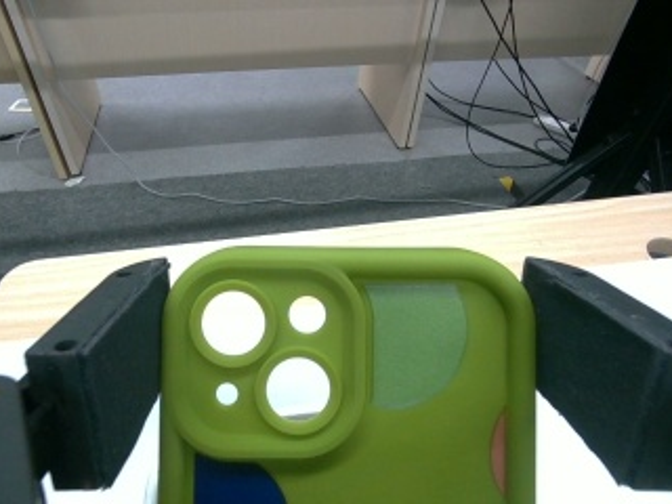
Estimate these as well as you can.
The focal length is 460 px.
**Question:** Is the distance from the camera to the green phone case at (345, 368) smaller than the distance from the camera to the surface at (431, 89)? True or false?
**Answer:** true

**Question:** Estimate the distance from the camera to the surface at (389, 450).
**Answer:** Roughly 84 mm.

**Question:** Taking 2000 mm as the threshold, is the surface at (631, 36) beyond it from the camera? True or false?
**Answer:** false

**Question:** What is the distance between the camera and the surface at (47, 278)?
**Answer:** Around 338 mm.

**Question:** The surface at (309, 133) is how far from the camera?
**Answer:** It's 1789 mm away.

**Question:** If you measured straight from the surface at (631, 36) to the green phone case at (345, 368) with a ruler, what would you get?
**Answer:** Estimated: 1357 mm.

